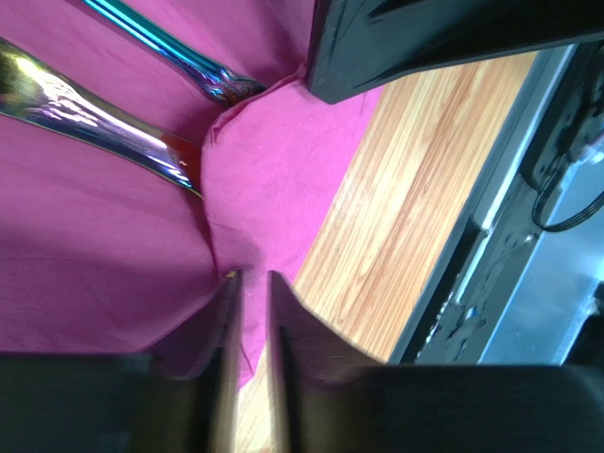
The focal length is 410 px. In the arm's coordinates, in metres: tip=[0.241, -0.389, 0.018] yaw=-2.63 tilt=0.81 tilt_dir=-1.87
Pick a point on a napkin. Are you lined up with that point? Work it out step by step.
Napkin: pixel (18, 245)
Going straight down, the gripper lands at: (249, 279)
Error right in the picture ≈ -0.072 m
Error up in the picture ≈ 0.031 m
Picture right, in the arm's axes = (cos(yaw), sin(yaw)) = (cos(-2.63), sin(-2.63)) = (-0.872, -0.490)
Picture up, in the arm's axes = (-sin(yaw), cos(yaw)) = (0.490, -0.872)
Move = error right × picture right + error up × picture up = -0.072 × (-0.872, -0.490) + 0.031 × (0.490, -0.872) = (0.078, 0.008) m
New position = tip + move = (0.241, -0.389) + (0.078, 0.008) = (0.319, -0.381) m
Distance to move = √(0.078² + 0.008²) = 0.078 m
Lined up (within 0.02 m)? 0.078 ≥ 0.02, so no
